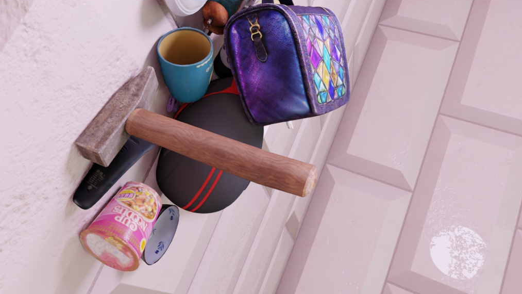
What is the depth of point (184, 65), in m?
0.72
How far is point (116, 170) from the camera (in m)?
0.66
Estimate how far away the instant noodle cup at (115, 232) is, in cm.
72.1
